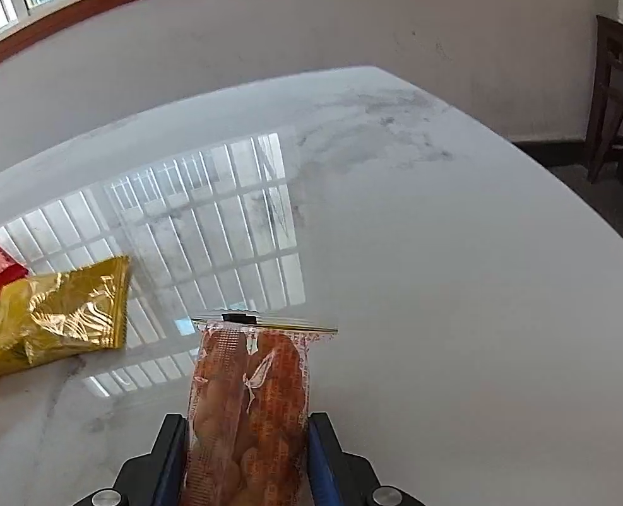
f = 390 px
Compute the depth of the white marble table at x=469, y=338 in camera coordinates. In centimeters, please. About 15.1 cm from the camera.
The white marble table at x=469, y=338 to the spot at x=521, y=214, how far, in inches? Looks like 4.4 in.
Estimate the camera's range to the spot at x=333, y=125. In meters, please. 0.348 m.
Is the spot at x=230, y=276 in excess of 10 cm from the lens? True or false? True.
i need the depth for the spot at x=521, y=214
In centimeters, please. Roughly 21.8 cm.
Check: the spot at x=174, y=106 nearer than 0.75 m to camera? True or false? True.
